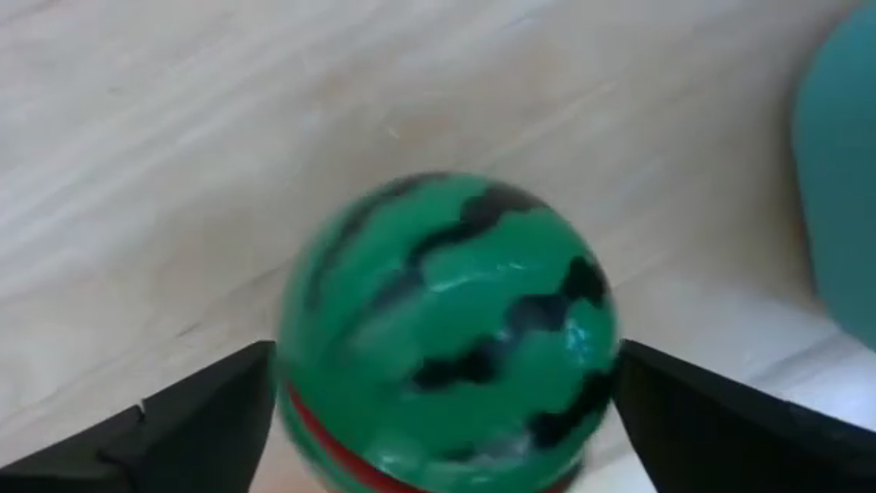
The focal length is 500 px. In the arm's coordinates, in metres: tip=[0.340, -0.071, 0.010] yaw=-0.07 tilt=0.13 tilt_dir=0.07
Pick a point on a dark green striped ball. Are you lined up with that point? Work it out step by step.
Dark green striped ball: at (445, 343)
Going straight down, the gripper lands at: (448, 366)
Gap right in the image ≈ -0.006 m
Gap up in the image ≈ 0.018 m
Image right, in the arm's axes = (cos(yaw), sin(yaw)) = (cos(-0.07), sin(-0.07)) = (0.998, -0.070)
Image up, in the arm's axes = (-sin(yaw), cos(yaw)) = (0.070, 0.998)
Move = gap right × image right + gap up × image up = -0.006 × (0.998, -0.070) + 0.018 × (0.070, 0.998) = (-0.005, 0.018) m
Target = tip + move = (0.340, -0.071) + (-0.005, 0.018) = (0.335, -0.053) m
Length of the move = √((-0.005)² + 0.018²) = 0.019 m
Lined up (within 0.02 m)? 0.019 < 0.02, so yes
